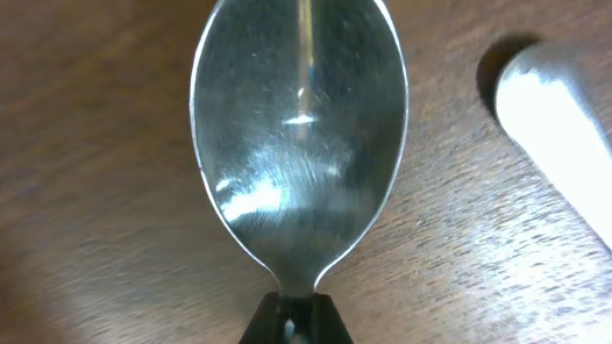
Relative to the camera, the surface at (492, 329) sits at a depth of 0.108 meters.
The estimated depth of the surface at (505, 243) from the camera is 0.101 meters.
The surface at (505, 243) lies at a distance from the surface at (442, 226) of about 0.018 meters.
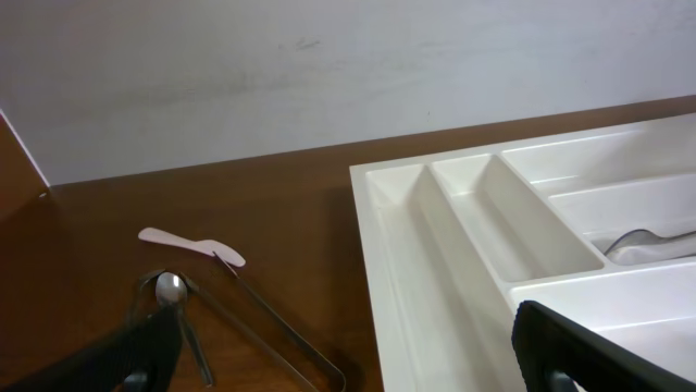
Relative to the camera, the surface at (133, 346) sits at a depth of 0.075 meters.
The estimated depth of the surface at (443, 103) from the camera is 0.597 meters.
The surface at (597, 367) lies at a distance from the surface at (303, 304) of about 0.286 meters.
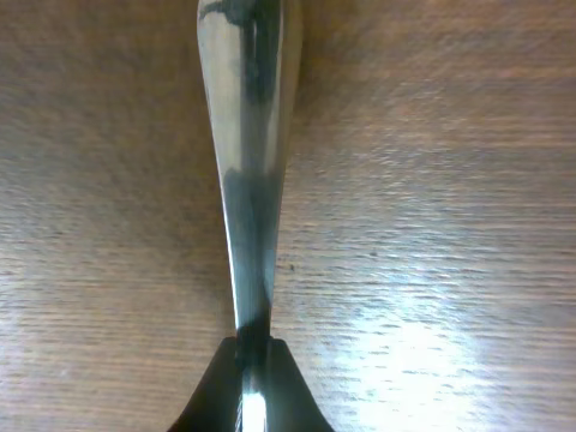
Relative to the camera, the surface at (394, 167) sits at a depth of 0.095 meters.
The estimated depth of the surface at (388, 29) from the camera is 0.084 meters.
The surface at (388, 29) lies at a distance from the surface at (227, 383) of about 0.078 meters.
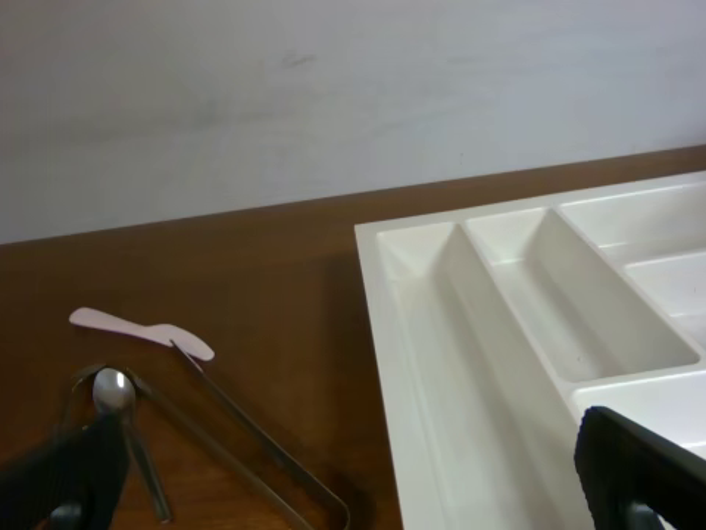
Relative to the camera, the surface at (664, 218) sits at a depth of 0.426 meters.
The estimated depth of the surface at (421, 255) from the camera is 0.429 meters.
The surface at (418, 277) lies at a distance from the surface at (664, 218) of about 0.227 meters.
